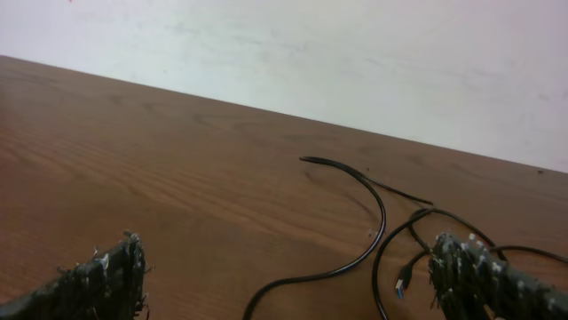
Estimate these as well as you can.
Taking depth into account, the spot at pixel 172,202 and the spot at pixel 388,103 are 43 centimetres apart.
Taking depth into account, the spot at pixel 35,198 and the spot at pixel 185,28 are 42 centimetres apart.
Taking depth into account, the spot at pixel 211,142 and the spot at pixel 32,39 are 62 centimetres apart.
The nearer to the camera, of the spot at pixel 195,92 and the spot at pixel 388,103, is the spot at pixel 388,103.
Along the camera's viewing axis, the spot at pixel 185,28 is 60 centimetres out.
